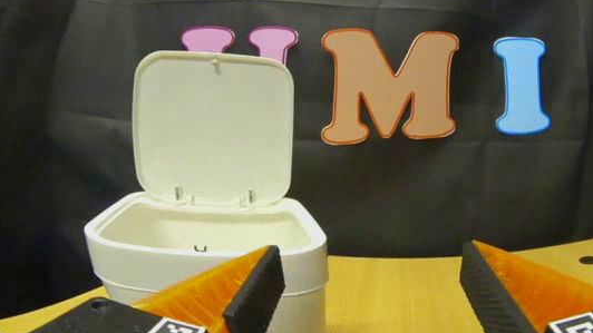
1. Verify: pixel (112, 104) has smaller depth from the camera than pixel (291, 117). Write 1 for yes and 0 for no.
0
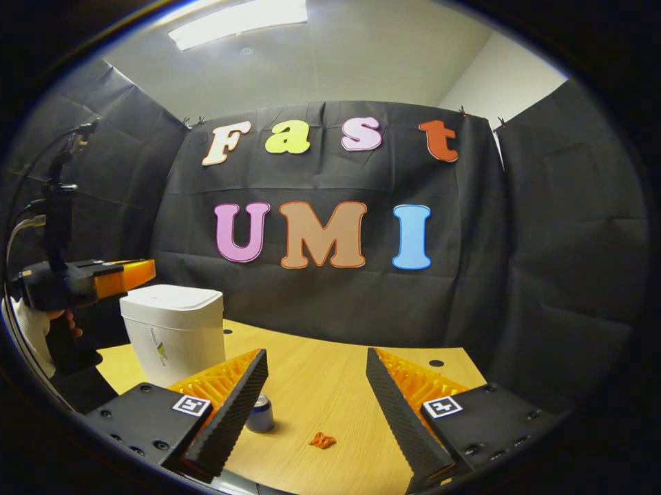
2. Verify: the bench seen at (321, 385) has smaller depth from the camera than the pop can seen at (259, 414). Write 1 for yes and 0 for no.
0
